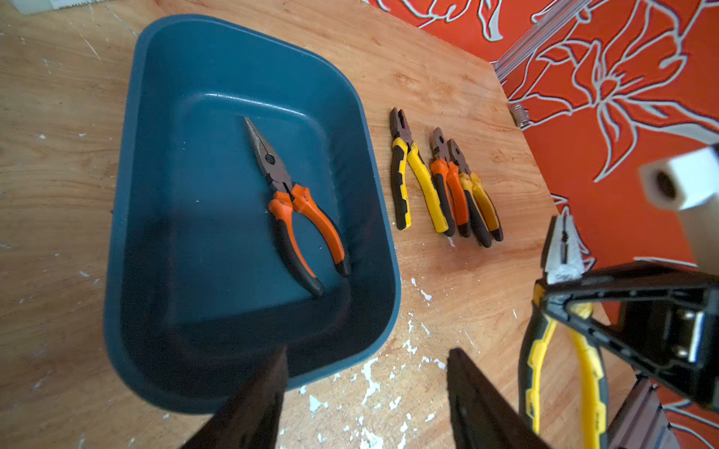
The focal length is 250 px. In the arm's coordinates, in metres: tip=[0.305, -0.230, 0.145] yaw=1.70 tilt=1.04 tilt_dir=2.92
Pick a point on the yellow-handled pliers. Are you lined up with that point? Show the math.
Yellow-handled pliers: at (563, 264)
Going straight down, the gripper lands at: (279, 359)
Gap right in the image: about 0.160 m
Gap up in the image: about 0.058 m
Image right, in the arm's axes = (cos(yaw), sin(yaw)) = (cos(1.70), sin(1.70)) = (-0.129, 0.992)
Image up, in the arm's axes = (-sin(yaw), cos(yaw)) = (-0.992, -0.129)
Move = gap right * image right + gap up * image up = 0.160 * (-0.129, 0.992) + 0.058 * (-0.992, -0.129) = (-0.078, 0.151) m
Goal = tip + move = (0.305, -0.230) + (-0.078, 0.151) = (0.227, -0.079) m
Length of the move = sqrt((-0.078)^2 + 0.151^2) = 0.170 m
Lined up (within 0.02 m)? 0.170 >= 0.02, so no
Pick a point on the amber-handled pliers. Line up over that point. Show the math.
Amber-handled pliers: at (290, 198)
Going straight down, the gripper lands at: (279, 359)
Gap right in the image: about -0.011 m (as if seen from straight overhead; perspective puts the point's pixel right of the landing spot)
Gap up in the image: about 0.121 m
Image right, in the arm's axes = (cos(yaw), sin(yaw)) = (cos(1.70), sin(1.70)) = (-0.129, 0.992)
Image up, in the arm's axes = (-sin(yaw), cos(yaw)) = (-0.992, -0.129)
Move = gap right * image right + gap up * image up = -0.011 * (-0.129, 0.992) + 0.121 * (-0.992, -0.129) = (-0.119, -0.027) m
Goal = tip + move = (0.305, -0.230) + (-0.119, -0.027) = (0.186, -0.257) m
Length of the move = sqrt((-0.119)^2 + (-0.027)^2) = 0.122 m
Lined up already (within 0.02 m)? 0.122 >= 0.02, so no
